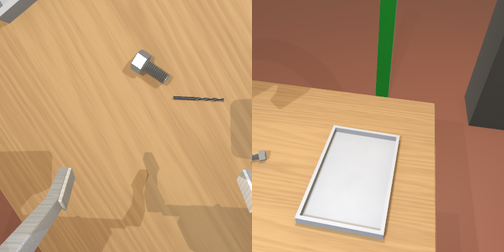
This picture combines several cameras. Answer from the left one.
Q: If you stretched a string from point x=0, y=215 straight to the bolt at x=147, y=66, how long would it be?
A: 1.739 m
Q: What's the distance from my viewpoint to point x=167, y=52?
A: 0.201 m
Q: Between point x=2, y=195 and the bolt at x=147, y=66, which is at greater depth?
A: point x=2, y=195
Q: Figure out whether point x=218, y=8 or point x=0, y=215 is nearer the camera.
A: point x=218, y=8
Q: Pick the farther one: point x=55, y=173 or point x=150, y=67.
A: point x=55, y=173
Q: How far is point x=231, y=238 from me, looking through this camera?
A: 0.222 m
